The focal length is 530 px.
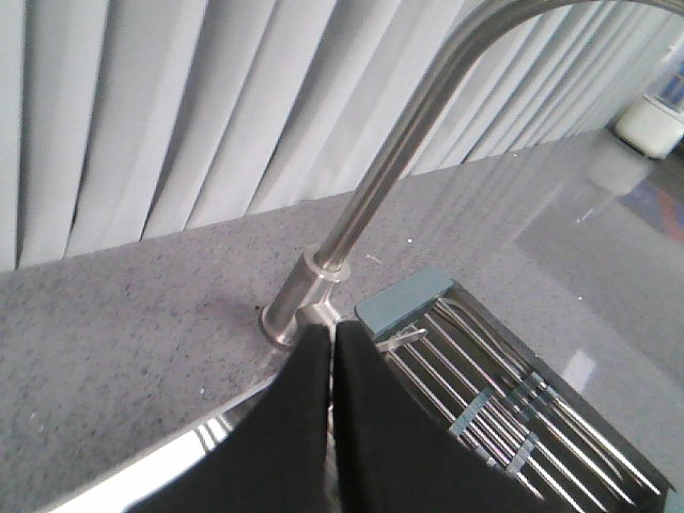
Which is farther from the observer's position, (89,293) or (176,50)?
(89,293)

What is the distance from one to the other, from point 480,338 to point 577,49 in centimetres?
66.0

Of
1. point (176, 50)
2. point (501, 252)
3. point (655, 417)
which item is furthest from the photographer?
point (501, 252)

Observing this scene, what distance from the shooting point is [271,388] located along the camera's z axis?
0.291 feet

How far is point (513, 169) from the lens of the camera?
1.124m

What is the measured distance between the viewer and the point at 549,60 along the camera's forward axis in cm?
93.5

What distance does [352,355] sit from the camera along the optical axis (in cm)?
10.0

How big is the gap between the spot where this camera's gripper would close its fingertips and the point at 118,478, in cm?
27.9

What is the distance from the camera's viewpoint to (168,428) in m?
0.372

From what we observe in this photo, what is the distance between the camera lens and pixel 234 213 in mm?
565

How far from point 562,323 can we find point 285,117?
19.28 inches

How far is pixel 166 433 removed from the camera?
36.9cm

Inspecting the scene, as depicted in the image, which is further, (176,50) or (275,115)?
(275,115)

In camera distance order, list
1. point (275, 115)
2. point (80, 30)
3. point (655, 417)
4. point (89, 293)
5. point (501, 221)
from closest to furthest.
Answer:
point (80, 30) < point (89, 293) < point (275, 115) < point (655, 417) < point (501, 221)

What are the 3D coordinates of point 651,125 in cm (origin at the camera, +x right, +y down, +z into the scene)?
(106.5, -36.2, 174.9)

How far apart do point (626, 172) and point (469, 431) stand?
123.4cm

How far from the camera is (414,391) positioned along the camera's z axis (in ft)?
2.021

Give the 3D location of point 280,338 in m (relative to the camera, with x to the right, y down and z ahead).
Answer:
(-0.041, 0.090, 0.461)

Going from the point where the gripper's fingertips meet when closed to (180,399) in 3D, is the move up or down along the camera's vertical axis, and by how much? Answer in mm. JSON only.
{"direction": "down", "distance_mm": 90}

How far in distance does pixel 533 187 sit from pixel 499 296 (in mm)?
471

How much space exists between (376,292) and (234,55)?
0.307 metres

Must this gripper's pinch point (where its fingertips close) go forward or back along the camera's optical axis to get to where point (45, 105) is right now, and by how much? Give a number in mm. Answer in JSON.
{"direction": "forward", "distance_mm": 210}

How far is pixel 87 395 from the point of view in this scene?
36.1cm

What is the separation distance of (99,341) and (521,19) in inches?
14.06

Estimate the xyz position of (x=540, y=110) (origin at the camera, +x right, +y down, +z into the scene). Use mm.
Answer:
(462, -271, 1153)

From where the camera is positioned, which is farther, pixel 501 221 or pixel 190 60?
pixel 501 221

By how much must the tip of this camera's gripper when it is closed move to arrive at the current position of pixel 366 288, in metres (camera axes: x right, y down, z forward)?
(0.043, 0.029, 0.472)
